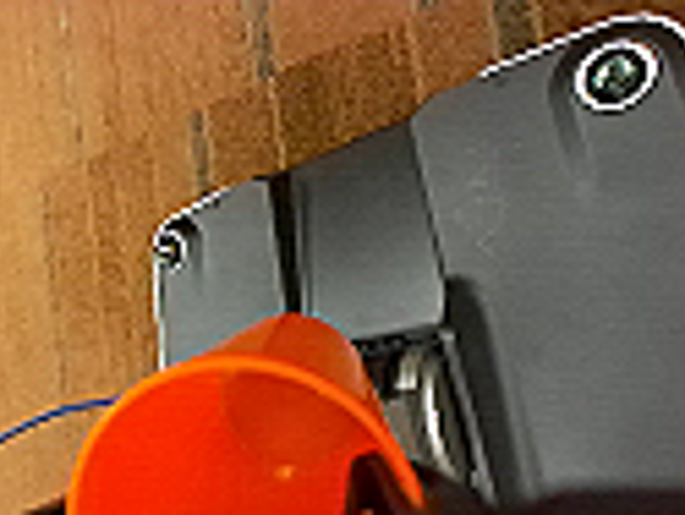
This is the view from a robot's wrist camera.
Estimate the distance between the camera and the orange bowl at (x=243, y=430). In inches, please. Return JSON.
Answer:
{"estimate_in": 6.3}
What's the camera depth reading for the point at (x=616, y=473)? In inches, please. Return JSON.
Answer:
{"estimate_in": 16.0}
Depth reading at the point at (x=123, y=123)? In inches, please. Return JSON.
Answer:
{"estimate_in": 43.7}
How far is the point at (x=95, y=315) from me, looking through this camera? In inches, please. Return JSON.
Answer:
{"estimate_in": 45.7}
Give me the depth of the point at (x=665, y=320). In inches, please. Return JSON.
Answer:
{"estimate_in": 15.6}
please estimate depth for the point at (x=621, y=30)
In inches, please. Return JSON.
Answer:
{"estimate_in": 16.4}
